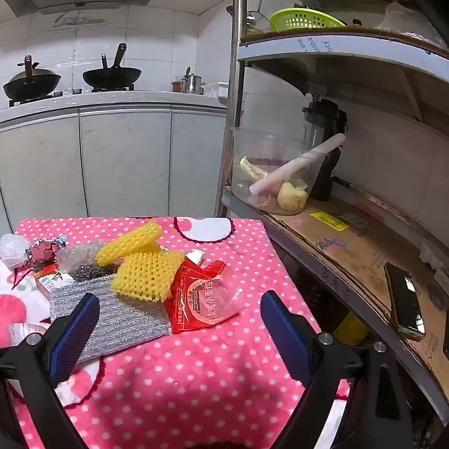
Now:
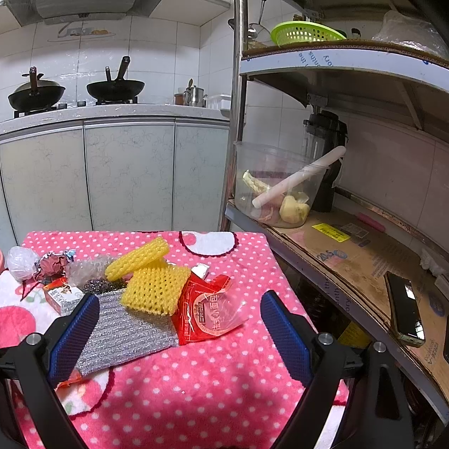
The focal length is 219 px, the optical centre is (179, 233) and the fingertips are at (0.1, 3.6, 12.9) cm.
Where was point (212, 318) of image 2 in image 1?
[207, 306]
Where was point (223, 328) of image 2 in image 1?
[218, 316]
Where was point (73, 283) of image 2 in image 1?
[64, 270]
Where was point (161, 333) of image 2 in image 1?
[153, 321]
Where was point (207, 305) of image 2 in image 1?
[202, 292]
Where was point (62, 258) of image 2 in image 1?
[53, 244]
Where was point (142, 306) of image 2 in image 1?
[132, 292]
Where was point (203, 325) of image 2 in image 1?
[197, 313]
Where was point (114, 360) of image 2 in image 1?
[104, 349]
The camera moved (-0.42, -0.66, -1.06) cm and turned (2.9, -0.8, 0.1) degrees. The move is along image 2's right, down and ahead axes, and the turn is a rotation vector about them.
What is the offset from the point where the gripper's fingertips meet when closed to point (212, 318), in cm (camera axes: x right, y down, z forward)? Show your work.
In image 1: (207, 306)
Lens distortion: small
Corrected for the turn = (207, 306) rotated by (-2.9, 0.8, -0.1) degrees = (211, 319)
Disparity in x = 211 − 212 = -1 px, too small to triangulate
Estimated depth ≈ 25.8 cm
Right of the camera ≈ 4.1 cm
Down from the camera ≈ 10.7 cm
From the fingertips = (right, down, depth) − fingertips = (4.1, 10.7, 25.8) − (0.1, 3.6, 12.9) = (4.0, 7.1, 12.9) cm
Would the fingertips close on that exact spot? no
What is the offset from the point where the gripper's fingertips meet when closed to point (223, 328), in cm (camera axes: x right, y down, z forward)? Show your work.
In image 1: (218, 316)
Lens distortion: small
Corrected for the turn = (218, 316) rotated by (-2.9, 0.8, -0.1) degrees = (222, 329)
Disparity in x = 222 − 223 = -1 px, too small to triangulate
Estimated depth ≈ 24.8 cm
Right of the camera ≈ 5.3 cm
Down from the camera ≈ 11.7 cm
From the fingertips = (right, down, depth) − fingertips = (5.3, 11.7, 24.8) − (0.1, 3.6, 12.9) = (5.2, 8.1, 11.9) cm
Would the fingertips close on that exact spot? no
